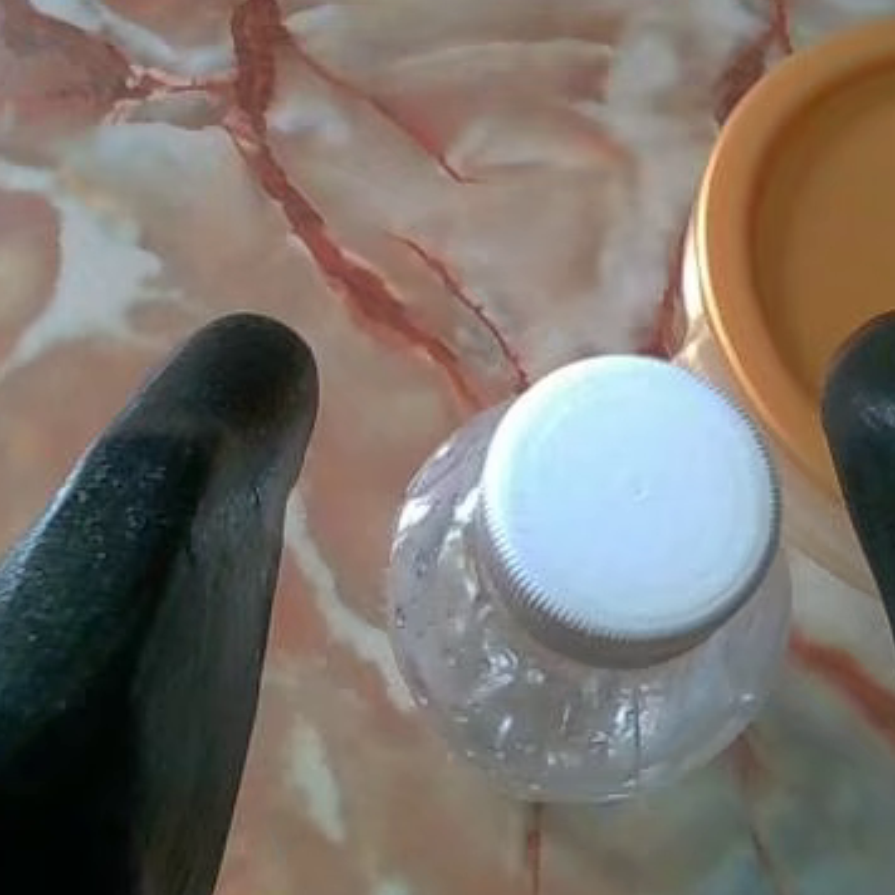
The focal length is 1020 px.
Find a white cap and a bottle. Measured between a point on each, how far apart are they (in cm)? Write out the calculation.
White cap: pixel (629, 491), depth ≈ 9.9 cm
Bottle: pixel (592, 579), depth ≈ 9.6 cm
Offset in the image plane ≈ 0.9 cm
Depth offset = 9.9 - 9.6 = 0.3 cm
Straight-line distance = sqrt(offset in the image plane^2 + depth offset^2) = sqrt(0.9^2 + 0.3^2) = 0.9 cm
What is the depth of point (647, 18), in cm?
30.4
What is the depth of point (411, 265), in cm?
26.6
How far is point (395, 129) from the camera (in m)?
0.285
